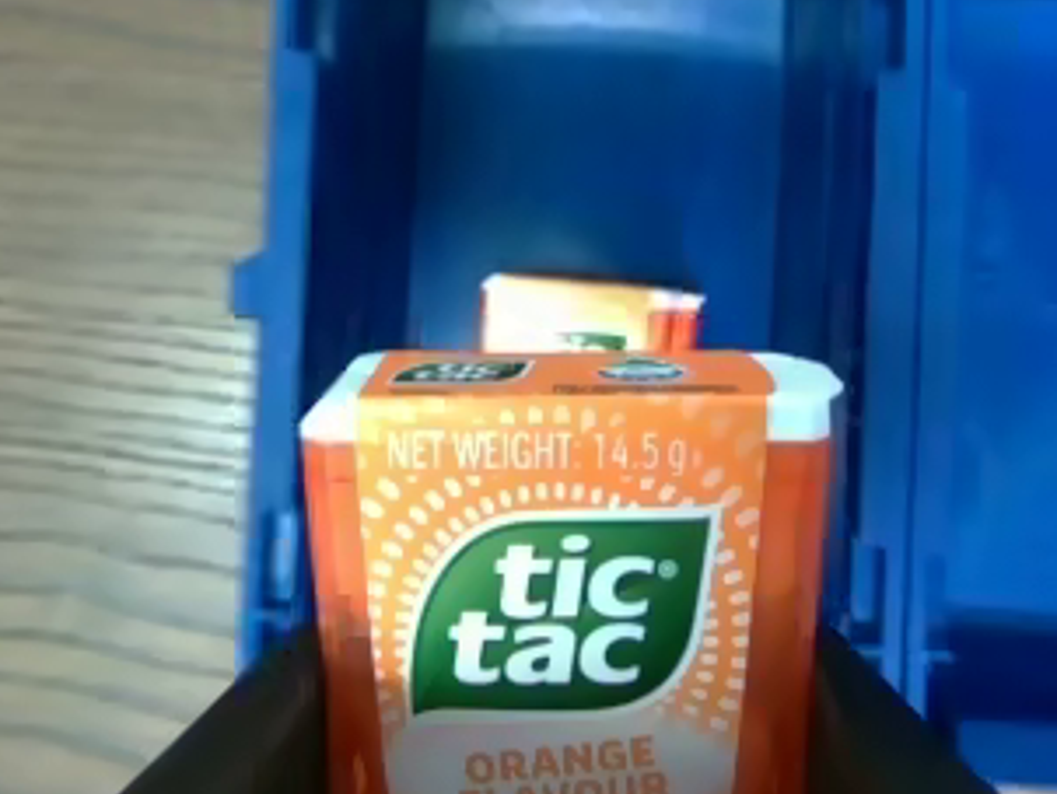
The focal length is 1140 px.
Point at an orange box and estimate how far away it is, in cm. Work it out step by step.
Position in the image: (565, 501)
Opposite edges: (323, 627), (813, 627)
Apparent size = 813 - 323 = 490 px
Real size ≈ 3.5 cm
Distance from the camera = focal length × real size / apparent size = 1140 × 3.5 / 490 = 8.1 cm
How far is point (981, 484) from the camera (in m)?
0.242
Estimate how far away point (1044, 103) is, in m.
0.243
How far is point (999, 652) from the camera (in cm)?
23.4
